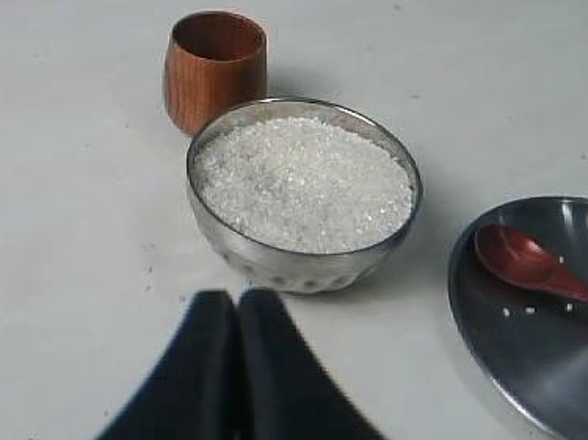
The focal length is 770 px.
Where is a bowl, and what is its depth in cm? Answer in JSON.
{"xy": [276, 268], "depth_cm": 41.7}
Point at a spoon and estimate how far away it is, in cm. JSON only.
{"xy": [508, 252], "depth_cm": 48.6}
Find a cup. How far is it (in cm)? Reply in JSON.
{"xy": [231, 38], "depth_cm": 57.1}
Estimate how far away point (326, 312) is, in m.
0.461
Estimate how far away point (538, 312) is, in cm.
47.0
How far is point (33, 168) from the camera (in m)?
0.537
